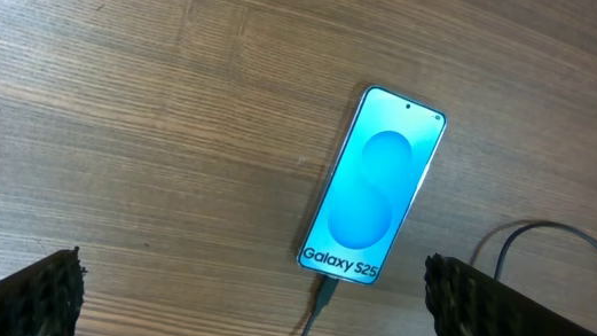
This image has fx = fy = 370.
Given the gripper's current pointing direction, how far ahead of the fingertips is the phone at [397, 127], in meters? Roughly 0.179 m
do i go right to grab the phone? Answer yes or no. Yes
